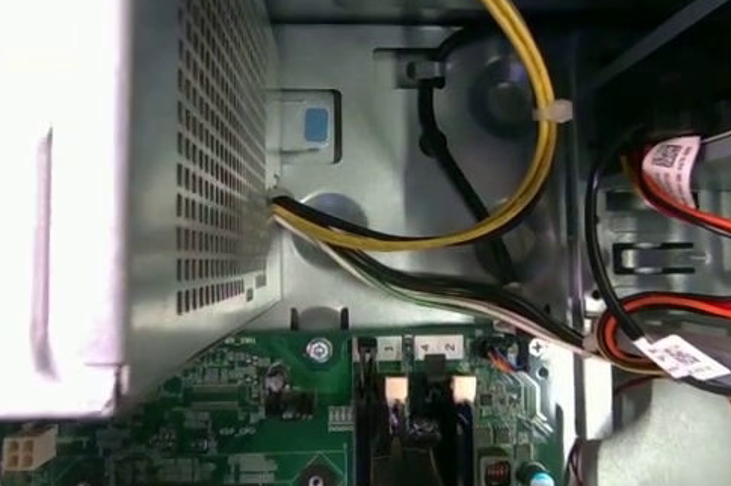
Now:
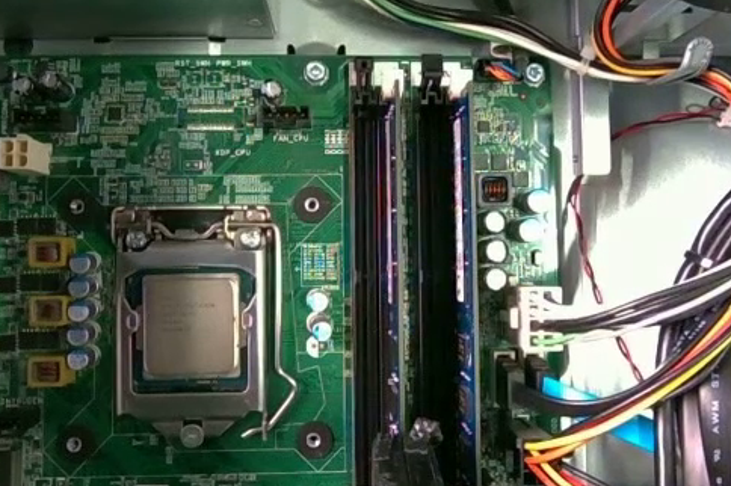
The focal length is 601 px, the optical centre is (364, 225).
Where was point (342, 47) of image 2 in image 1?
[344, 311]
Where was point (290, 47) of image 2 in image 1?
[293, 314]
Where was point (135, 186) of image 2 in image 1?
[140, 466]
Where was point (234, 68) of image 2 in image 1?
[238, 346]
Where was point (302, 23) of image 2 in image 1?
[305, 283]
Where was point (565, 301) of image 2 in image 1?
out of view
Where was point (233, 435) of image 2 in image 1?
out of view
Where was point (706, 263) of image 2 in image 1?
out of view
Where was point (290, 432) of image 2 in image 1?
out of view
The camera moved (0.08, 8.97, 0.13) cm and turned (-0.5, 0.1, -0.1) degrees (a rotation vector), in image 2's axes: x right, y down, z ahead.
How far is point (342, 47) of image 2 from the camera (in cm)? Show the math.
In image 1: (344, 311)
Lens distortion: small
Without the rotation = (344, 311) rotated by (0.5, -0.1, 0.1) degrees = (343, 306)
Shift in y = 306 − 47 = 259 px
Pixels from centre = 306 − 225 = 81 px
Depth = (focal length × move down − pixels from centre × move ahead) / shift = (601 × 8.97 − 81 × 0.13) / 259 = (5390.97 − 10.53) / 259 = 5380.44 / 259 = 20.8 cm
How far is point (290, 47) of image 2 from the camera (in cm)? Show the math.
In image 1: (293, 314)
Lens distortion: small
Without the rotation = (293, 314) rotated by (0.5, -0.1, 0.1) degrees = (292, 309)
Shift in y = 309 − 47 = 262 px
Pixels from centre = 309 − 225 = 84 px
Depth = (focal length × move down − pixels from centre × move ahead) / shift = (601 × 8.97 − 84 × 0.13) / 262 = (5390.97 − 10.92) / 262 = 5380.05 / 262 = 20.5 cm
